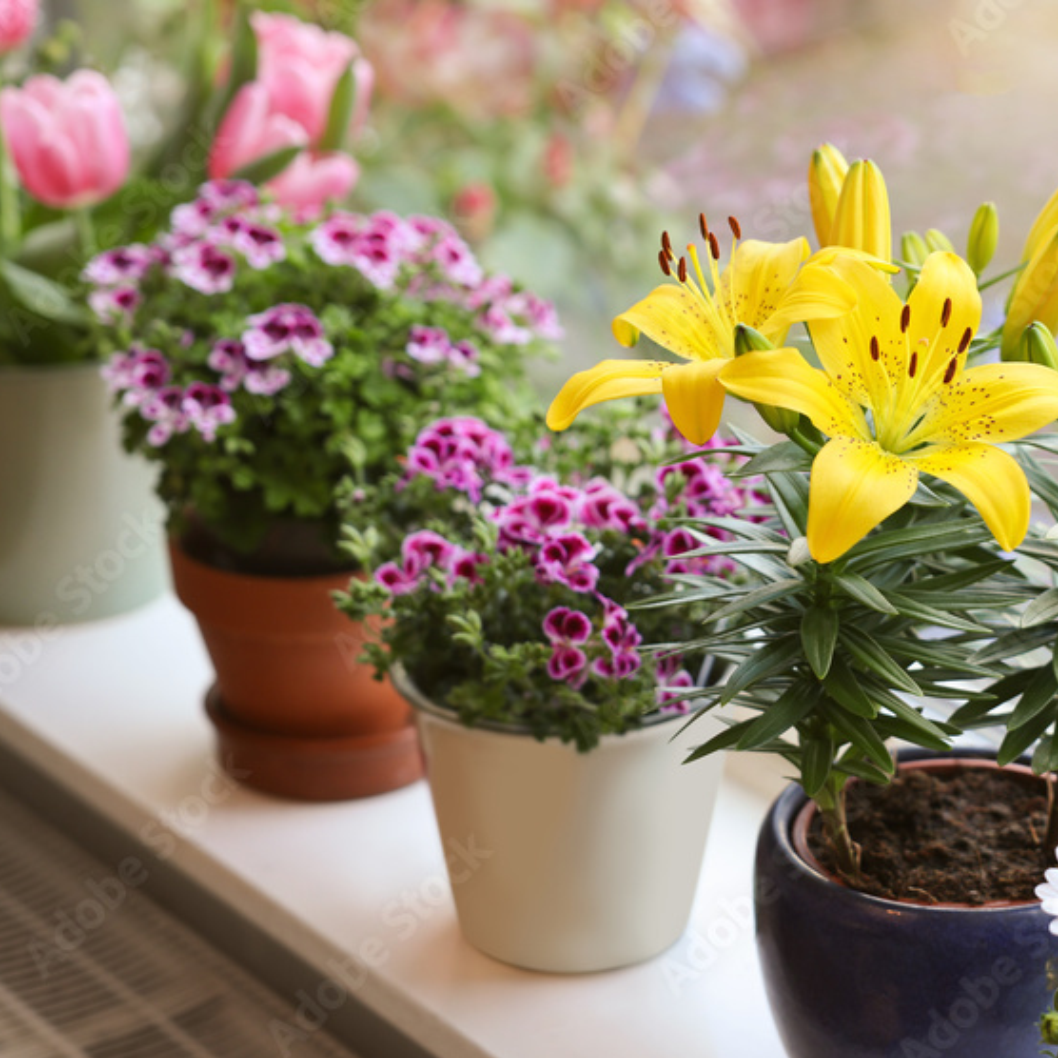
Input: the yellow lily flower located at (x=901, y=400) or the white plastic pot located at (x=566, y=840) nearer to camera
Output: The yellow lily flower.
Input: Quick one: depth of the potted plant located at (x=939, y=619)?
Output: 34.0 inches.
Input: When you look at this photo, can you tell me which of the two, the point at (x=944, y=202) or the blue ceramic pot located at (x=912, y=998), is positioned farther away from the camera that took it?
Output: The point at (x=944, y=202).
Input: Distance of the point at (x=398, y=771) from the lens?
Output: 50.0 inches.
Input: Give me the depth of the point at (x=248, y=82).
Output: 52.2 inches.
